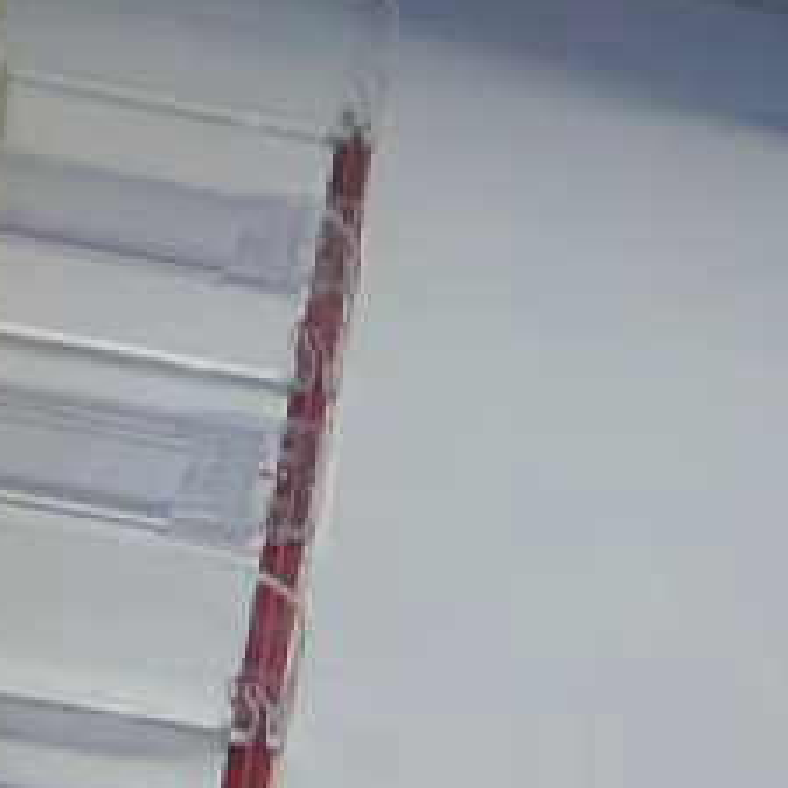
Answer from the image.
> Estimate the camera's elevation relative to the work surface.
The camera is at 12.6 inches.
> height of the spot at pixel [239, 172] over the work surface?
Its height is 0.0 inches.
